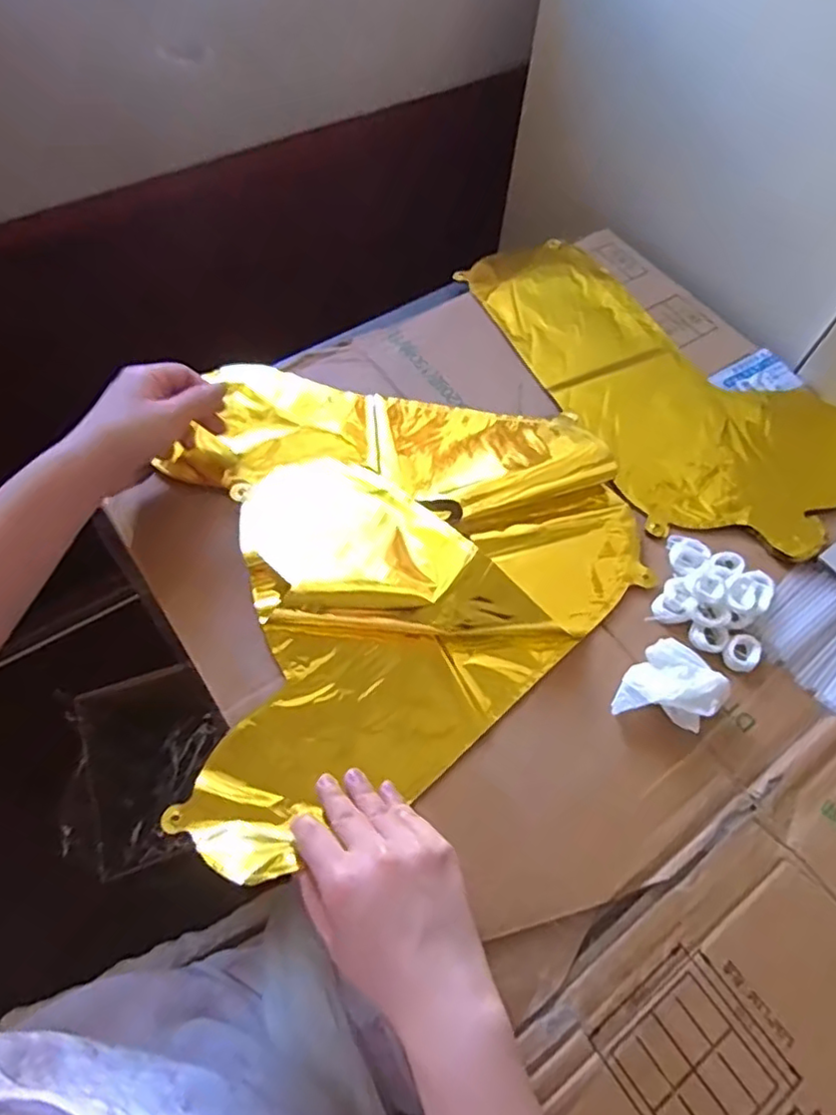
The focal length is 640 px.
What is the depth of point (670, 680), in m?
0.41
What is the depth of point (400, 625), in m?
0.45
